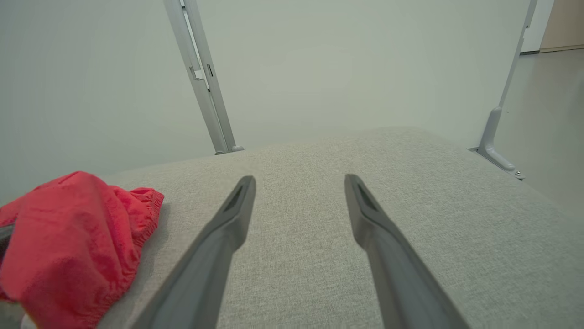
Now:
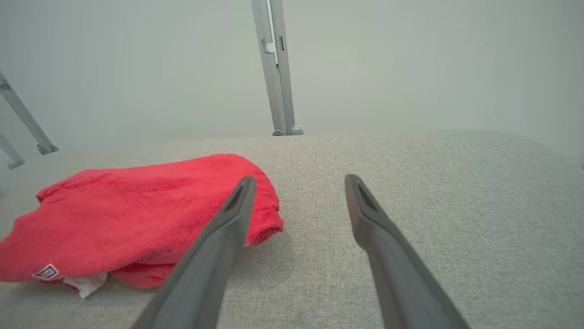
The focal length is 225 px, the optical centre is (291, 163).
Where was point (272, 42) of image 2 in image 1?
[200, 69]
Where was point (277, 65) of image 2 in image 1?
[209, 89]
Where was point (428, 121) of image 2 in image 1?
[350, 125]
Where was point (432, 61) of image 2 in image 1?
[342, 75]
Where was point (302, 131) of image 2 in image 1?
[242, 148]
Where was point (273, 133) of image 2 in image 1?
[216, 153]
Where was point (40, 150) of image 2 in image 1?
out of view
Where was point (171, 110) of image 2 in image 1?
[100, 145]
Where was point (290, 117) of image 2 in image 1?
[230, 137]
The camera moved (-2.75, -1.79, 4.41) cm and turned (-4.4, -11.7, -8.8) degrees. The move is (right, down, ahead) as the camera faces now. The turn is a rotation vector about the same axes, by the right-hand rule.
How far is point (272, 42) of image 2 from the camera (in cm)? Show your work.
In image 1: (200, 69)
Lens distortion: small
Without the rotation = (200, 69) rotated by (4.4, 11.7, 8.8) degrees = (264, 44)
Disparity in x = 264 - 272 = -8 px, too small to triangulate
Depth ≈ 59.7 cm
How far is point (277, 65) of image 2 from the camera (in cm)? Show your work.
In image 1: (209, 89)
Lens distortion: small
Without the rotation = (209, 89) rotated by (4.4, 11.7, 8.8) degrees = (269, 65)
Disparity in x = 269 - 277 = -8 px, too small to triangulate
Depth ≈ 63.0 cm
